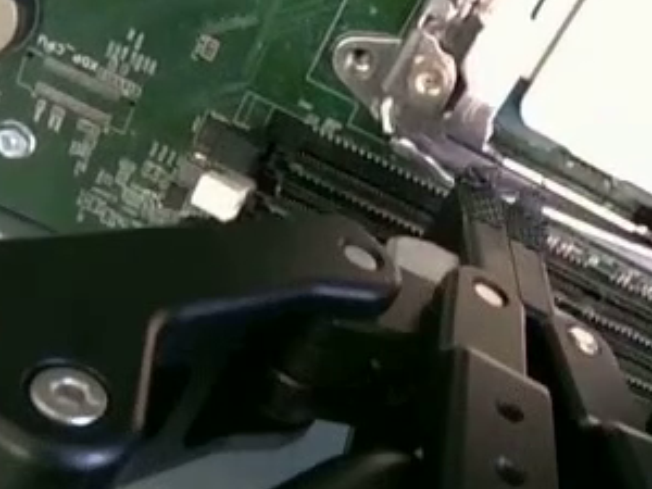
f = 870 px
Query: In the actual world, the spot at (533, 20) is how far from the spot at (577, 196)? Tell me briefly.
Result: Around 3.6 cm.
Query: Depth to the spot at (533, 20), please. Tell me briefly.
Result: The camera is 14.7 cm from the spot at (533, 20).
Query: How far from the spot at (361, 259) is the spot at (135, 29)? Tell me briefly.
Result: They're about 7.5 cm apart.
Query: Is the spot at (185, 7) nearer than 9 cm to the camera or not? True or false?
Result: false
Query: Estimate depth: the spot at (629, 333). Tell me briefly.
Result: The camera is 18.1 cm from the spot at (629, 333).
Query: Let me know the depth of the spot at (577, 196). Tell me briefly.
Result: Roughly 16.3 cm.
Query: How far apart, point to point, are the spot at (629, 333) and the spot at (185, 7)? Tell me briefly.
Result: Around 11.1 cm, point to point.
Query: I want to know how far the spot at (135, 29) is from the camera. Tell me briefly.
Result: Roughly 16.3 cm.
